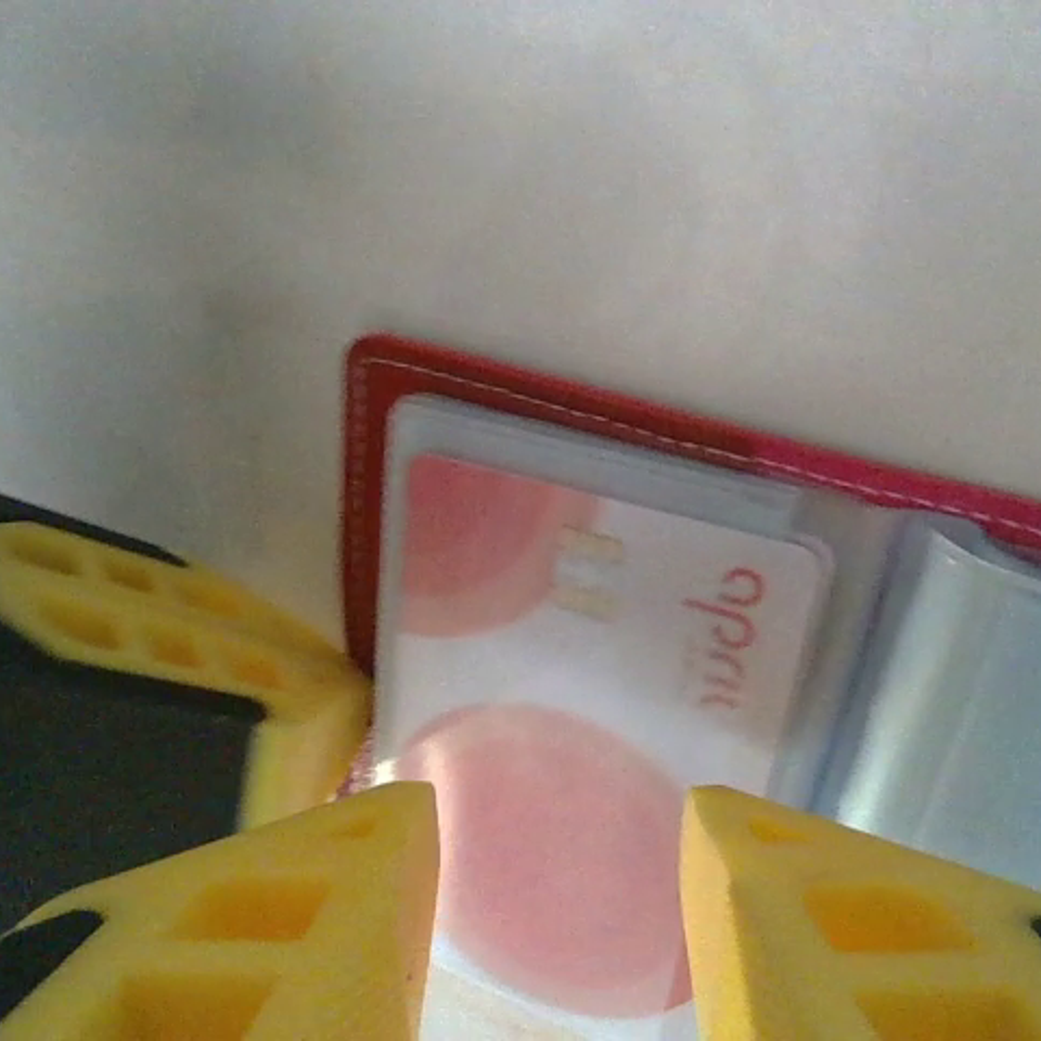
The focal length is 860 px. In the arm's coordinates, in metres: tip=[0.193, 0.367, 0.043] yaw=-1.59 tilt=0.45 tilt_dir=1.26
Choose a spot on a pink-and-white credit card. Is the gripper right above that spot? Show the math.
Pink-and-white credit card: pixel (575, 651)
Where the gripper would land: (629, 724)
Gap right in the image: about -0.008 m
Gap up in the image: about 0.009 m
Image right, in the arm's axes = (cos(yaw), sin(yaw)) = (cos(-1.59), sin(-1.59)) = (-0.019, -1.000)
Image up, in the arm's axes = (-sin(yaw), cos(yaw)) = (1.000, -0.019)
Move = gap right * image right + gap up * image up = -0.008 * (-0.019, -1.000) + 0.009 * (1.000, -0.019) = (0.009, 0.008) m
Target = tip + move = (0.193, 0.367) + (0.009, 0.008) = (0.202, 0.375) m
Distance to move = sqrt(0.009^2 + 0.008^2) = 0.012 m
Lined up (within 0.02 m)? 0.012 < 0.02, so yes
